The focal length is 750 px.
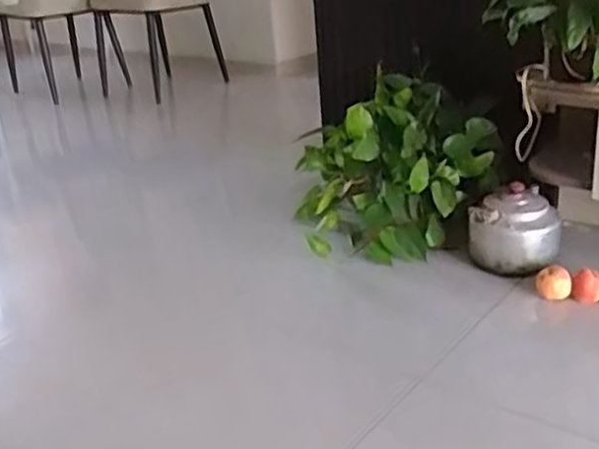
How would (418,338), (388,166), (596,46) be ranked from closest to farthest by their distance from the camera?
(596,46)
(418,338)
(388,166)

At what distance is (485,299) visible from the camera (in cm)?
155.8

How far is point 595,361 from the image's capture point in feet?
4.451

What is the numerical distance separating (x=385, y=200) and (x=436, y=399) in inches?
24.07

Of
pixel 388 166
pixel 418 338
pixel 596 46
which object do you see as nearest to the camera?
pixel 596 46

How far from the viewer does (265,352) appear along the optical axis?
5.302ft

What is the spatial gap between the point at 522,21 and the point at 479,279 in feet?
1.803

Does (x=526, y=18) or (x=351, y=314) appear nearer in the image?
(x=526, y=18)

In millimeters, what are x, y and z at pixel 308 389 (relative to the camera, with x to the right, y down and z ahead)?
(20, 345, 1564)

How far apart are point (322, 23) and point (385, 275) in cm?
92.9

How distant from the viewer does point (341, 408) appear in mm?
1536

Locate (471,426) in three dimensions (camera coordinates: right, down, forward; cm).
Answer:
(27.8, 32.7, 119.4)

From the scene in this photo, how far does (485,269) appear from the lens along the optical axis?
1.617m

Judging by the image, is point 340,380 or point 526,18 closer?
point 526,18

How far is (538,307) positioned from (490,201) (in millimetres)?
253

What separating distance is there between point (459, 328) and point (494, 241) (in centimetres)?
20.7

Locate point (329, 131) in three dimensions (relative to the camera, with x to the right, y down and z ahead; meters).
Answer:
(0.078, -0.240, 1.922)

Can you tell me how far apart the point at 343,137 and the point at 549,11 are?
23.30 inches

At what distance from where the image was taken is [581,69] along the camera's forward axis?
56.40 inches

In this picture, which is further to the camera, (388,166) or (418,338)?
(388,166)

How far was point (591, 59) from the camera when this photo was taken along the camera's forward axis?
1422 mm

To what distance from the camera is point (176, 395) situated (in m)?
1.584

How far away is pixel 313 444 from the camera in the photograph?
1526 mm
